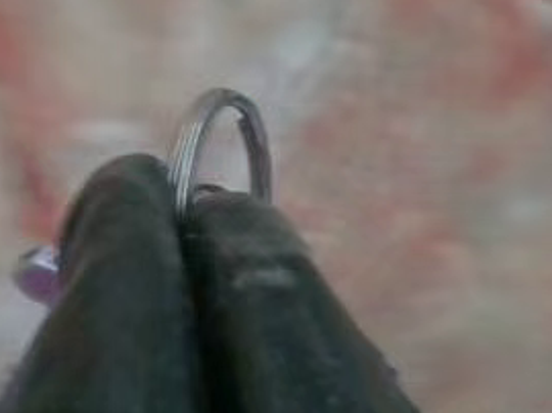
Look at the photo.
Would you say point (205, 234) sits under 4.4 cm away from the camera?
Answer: no
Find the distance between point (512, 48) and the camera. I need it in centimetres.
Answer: That's 37.3 cm.
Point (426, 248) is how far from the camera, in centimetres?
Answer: 43.4 cm, roughly.
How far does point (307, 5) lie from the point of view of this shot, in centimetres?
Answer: It's about 32.3 cm away.
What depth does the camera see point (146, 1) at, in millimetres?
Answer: Looks like 297 mm.
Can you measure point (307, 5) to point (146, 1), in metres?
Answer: approx 0.064 m
